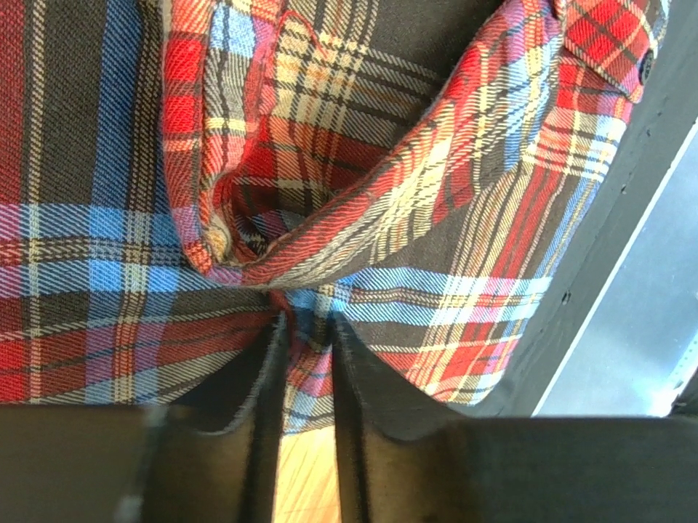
The range from the camera to pixel [239, 475] is 50 millimeters.
The 3D distance between pixel [603, 49] and pixel [378, 135] comes to 96 millimeters.
The distance from the camera to pixel [115, 87] is 94 millimeters.
The depth at pixel [323, 93] is 121 millimeters.
A straight line from pixel [370, 129] to pixel [323, 93] would be 17 millimeters long.
